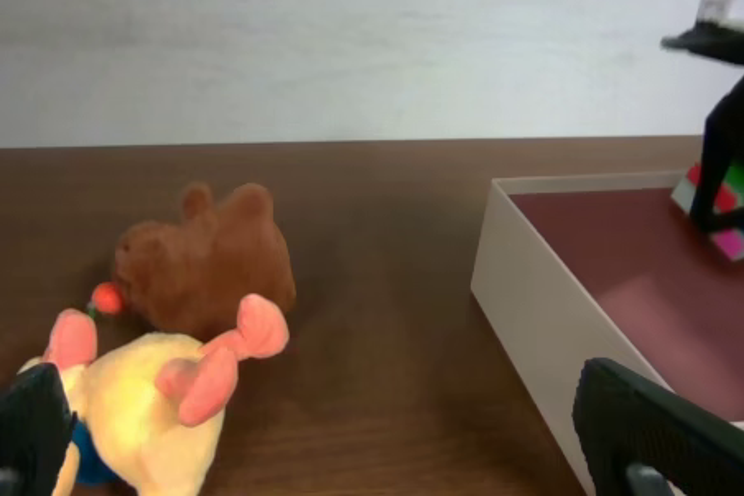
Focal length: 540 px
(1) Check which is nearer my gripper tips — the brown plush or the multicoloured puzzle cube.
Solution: The brown plush.
